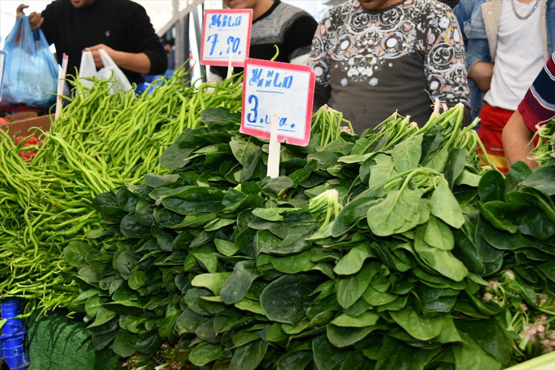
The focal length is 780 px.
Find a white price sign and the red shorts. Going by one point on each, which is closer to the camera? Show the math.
White price sign: at (278, 99), depth ≈ 189.0 cm
Red shorts: at (493, 135), depth ≈ 285.0 cm
Comparison: 189.0 < 285.0
Answer: white price sign
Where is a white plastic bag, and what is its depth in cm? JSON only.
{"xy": [103, 71], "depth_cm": 290.2}
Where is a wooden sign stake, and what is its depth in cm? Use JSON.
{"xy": [273, 147], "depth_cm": 186.4}
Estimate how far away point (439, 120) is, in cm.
179.7
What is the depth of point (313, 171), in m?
1.856
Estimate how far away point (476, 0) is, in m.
2.943
